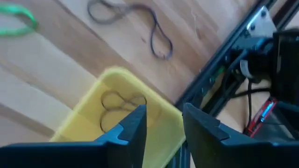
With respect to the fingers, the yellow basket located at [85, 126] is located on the left.
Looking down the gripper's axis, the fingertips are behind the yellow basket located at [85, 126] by 7.8 centimetres.
